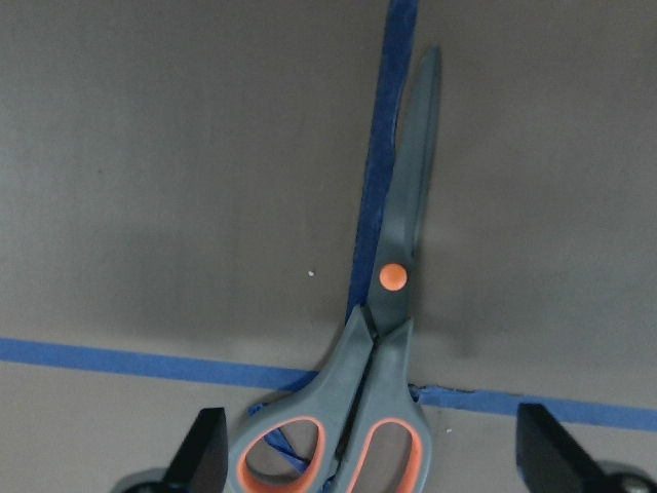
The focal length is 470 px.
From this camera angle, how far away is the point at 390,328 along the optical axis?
7.34 inches

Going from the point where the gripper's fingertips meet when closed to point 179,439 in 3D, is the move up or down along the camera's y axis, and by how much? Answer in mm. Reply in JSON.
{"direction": "down", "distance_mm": 23}

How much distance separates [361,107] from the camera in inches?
6.76

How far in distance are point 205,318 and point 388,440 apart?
3.57 inches

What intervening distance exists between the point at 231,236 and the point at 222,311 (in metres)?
0.03

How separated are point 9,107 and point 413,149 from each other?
14.7 centimetres

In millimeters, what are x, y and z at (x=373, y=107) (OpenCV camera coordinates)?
(15, -50, 172)

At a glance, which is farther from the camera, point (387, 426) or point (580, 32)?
point (387, 426)

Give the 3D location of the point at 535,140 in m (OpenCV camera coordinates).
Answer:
(0.074, -0.039, 0.174)

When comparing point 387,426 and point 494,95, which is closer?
point 494,95

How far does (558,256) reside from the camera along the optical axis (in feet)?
0.60

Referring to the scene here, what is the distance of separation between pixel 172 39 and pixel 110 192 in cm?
6.0

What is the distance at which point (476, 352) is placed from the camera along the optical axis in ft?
0.63

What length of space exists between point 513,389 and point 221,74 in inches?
6.62

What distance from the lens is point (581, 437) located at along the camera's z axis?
7.89 inches

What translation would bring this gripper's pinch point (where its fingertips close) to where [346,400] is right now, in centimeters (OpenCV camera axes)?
(-0.6, 0.3, 2.9)

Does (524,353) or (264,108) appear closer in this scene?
(264,108)

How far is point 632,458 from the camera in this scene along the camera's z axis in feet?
0.66

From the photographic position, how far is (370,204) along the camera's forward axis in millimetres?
179

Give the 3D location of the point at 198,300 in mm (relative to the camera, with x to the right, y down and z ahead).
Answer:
(-53, 22, 187)

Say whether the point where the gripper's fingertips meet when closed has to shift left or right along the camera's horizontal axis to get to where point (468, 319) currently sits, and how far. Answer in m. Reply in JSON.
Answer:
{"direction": "right", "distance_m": 0.042}

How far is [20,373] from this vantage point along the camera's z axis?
193mm

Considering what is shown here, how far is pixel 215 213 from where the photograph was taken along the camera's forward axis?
0.589 feet

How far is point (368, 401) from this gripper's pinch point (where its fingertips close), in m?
0.03

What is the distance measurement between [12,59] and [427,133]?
5.92 inches
